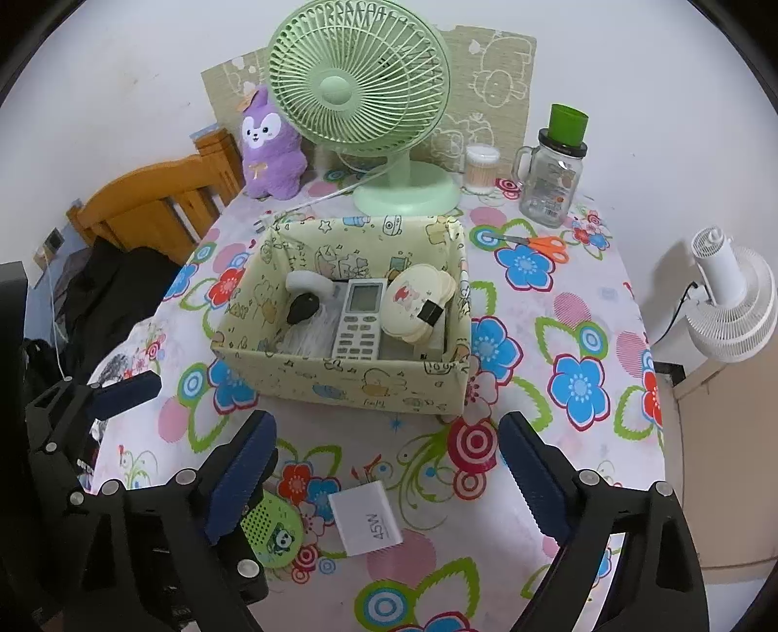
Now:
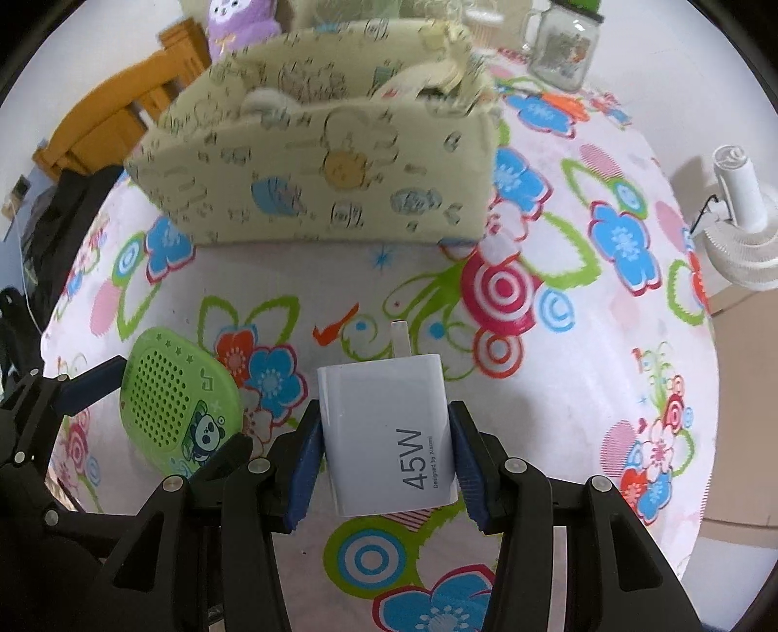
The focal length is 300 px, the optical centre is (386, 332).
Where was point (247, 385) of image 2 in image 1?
[307, 500]
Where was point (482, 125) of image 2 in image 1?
[456, 376]
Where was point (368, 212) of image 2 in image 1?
[388, 404]
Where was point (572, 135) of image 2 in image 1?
[549, 287]
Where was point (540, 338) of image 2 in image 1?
[499, 473]
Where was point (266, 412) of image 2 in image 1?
[320, 517]
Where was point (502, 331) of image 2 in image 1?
[473, 470]
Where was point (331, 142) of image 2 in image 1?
[368, 381]
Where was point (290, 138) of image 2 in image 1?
[342, 375]
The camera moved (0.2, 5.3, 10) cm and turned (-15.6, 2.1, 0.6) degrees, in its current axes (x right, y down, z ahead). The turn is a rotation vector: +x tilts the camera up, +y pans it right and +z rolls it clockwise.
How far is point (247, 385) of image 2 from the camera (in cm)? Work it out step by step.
Same point in image 1: (307, 500)
Lens distortion: too large to triangulate
Depth by eye: about 16.0 cm
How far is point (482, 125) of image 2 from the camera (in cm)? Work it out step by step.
Same point in image 1: (456, 376)
Lens distortion: too large to triangulate
Depth by eye: about 8.6 cm
